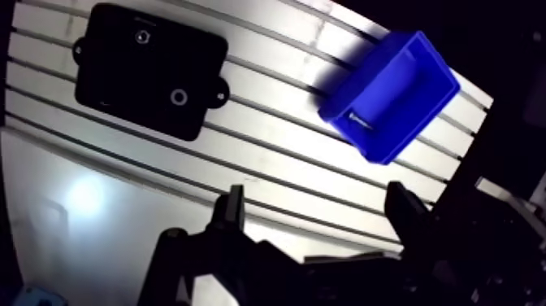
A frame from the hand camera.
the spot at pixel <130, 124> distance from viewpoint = 437 mm.
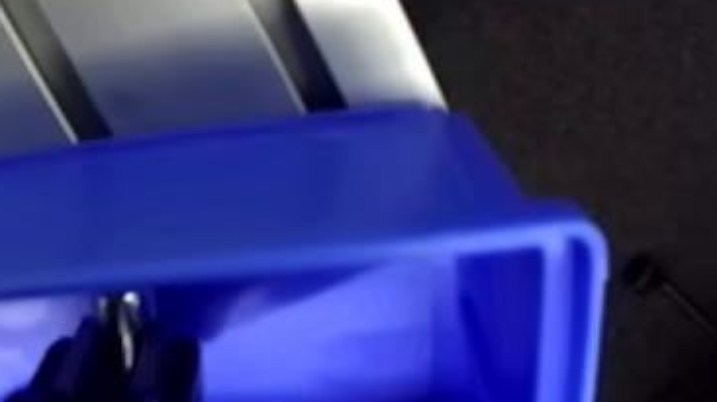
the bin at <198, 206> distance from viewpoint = 115 mm.
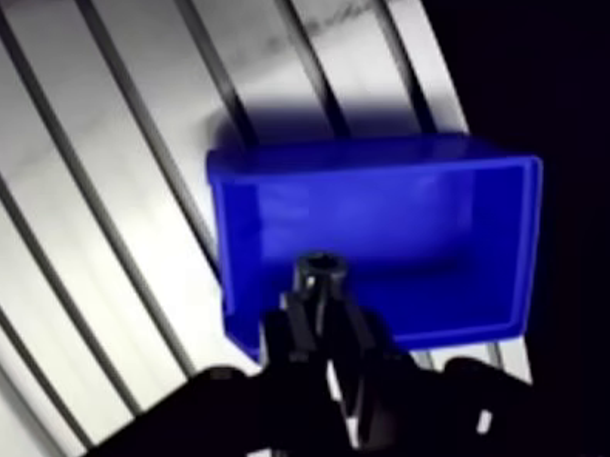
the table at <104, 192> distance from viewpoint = 336 mm.
